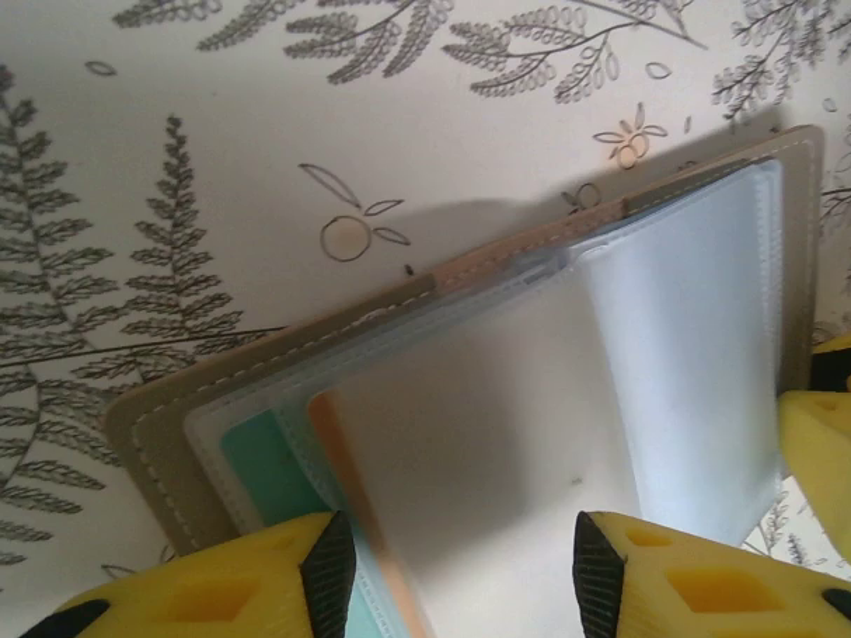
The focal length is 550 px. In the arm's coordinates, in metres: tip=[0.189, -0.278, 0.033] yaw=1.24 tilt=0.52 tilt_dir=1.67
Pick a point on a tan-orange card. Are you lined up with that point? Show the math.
Tan-orange card: pixel (368, 469)
Going straight down, the gripper lands at: (437, 508)
Gap right in the image ≈ -0.013 m
Gap up in the image ≈ 0.011 m
Image right, in the arm's axes = (cos(yaw), sin(yaw)) = (cos(1.24), sin(1.24)) = (0.325, 0.946)
Image up, in the arm's axes = (-sin(yaw), cos(yaw)) = (-0.946, 0.325)
Move = gap right × image right + gap up × image up = -0.013 × (0.325, 0.946) + 0.011 × (-0.946, 0.325) = (-0.015, -0.009) m
Goal = tip + move = (0.189, -0.278) + (-0.015, -0.009) = (0.174, -0.287) m
Distance to move = √((-0.015)² + (-0.009)²) = 0.017 m
Lined up (within 0.02 m)? 0.017 < 0.02, so yes
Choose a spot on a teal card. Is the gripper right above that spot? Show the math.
Teal card: pixel (260, 470)
Going straight down, the gripper lands at: (437, 508)
Gap right in the image ≈ -0.030 m
Gap up in the image ≈ 0.013 m
Image right, in the arm's axes = (cos(yaw), sin(yaw)) = (cos(1.24), sin(1.24)) = (0.325, 0.946)
Image up, in the arm's axes = (-sin(yaw), cos(yaw)) = (-0.946, 0.325)
Move = gap right × image right + gap up × image up = -0.030 × (0.325, 0.946) + 0.013 × (-0.946, 0.325) = (-0.022, -0.024) m
Goal = tip + move = (0.189, -0.278) + (-0.022, -0.024) = (0.167, -0.302) m
Distance to move = √((-0.022)² + (-0.024)²) = 0.033 m
Lined up (within 0.02 m)? 0.033 ≥ 0.02, so no
